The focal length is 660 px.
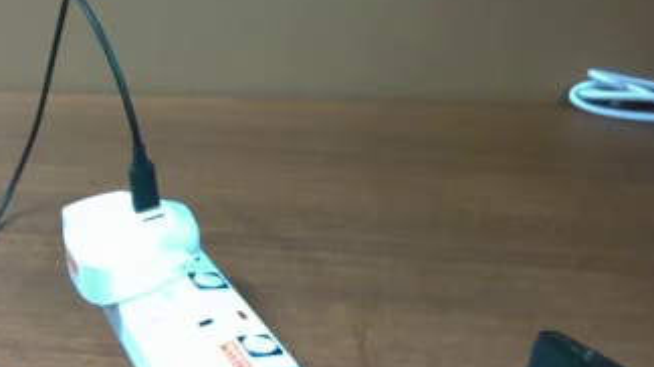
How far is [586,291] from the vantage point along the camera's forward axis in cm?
42.3

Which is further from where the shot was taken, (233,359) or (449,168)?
(449,168)

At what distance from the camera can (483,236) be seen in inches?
18.19

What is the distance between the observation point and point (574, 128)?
0.62 meters

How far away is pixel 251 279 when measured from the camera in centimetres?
39.9

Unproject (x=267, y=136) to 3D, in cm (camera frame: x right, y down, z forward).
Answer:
(-5.2, -4.1, 56.1)

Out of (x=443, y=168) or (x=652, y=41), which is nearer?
(x=443, y=168)

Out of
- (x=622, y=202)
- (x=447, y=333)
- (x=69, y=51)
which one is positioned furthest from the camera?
(x=69, y=51)

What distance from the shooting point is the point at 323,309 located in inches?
15.12

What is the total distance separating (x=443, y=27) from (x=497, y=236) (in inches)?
9.45

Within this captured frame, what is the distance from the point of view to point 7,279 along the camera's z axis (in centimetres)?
37.4

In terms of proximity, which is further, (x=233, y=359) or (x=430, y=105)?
(x=430, y=105)

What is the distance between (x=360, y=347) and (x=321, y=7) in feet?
1.13

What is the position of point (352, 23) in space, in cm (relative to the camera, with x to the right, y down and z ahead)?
(2.2, -14.9, 61.1)

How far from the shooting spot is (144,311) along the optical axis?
327 millimetres

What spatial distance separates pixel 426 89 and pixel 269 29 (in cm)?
16.5

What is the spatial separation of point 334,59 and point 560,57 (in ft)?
0.69

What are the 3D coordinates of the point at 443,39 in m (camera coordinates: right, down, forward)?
(0.106, -0.136, 0.630)

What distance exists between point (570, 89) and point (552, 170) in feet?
0.52

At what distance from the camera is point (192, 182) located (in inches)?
19.13

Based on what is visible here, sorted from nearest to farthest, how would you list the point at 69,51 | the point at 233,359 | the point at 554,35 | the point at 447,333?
the point at 233,359 → the point at 447,333 → the point at 69,51 → the point at 554,35

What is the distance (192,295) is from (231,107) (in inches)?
11.53

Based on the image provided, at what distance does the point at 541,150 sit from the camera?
578 millimetres
